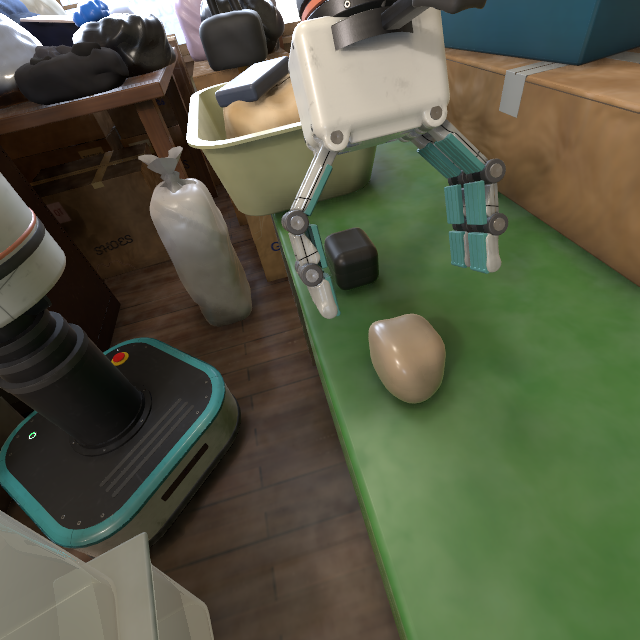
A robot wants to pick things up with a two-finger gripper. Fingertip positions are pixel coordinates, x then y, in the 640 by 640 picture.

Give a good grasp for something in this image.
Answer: [[355, 356], [457, 363]]

